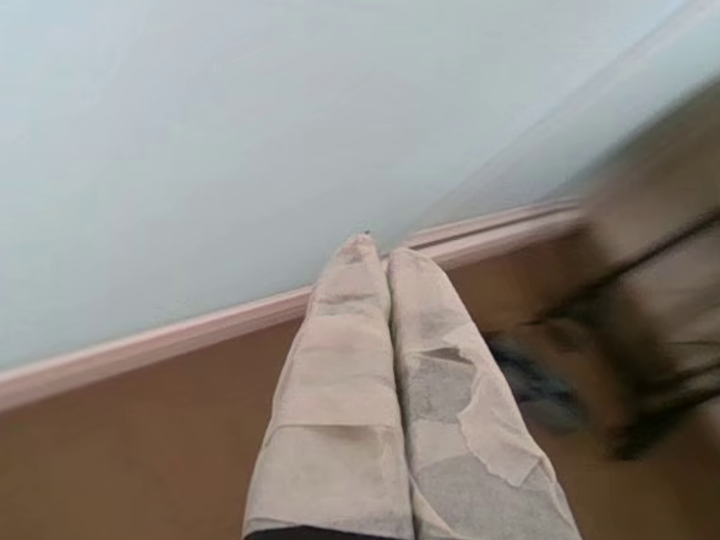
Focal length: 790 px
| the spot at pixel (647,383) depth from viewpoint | 1.79 metres. |
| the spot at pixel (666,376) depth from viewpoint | 1.83 metres. |
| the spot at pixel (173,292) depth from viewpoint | 0.88 metres. |
